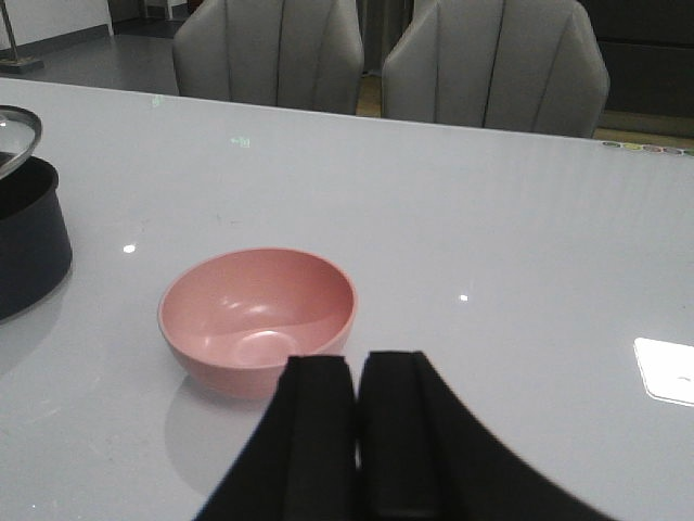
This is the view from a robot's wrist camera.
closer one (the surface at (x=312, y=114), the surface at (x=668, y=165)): surface at (x=668, y=165)
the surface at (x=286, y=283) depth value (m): 0.412
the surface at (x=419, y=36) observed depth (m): 1.177
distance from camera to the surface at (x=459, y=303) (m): 0.466
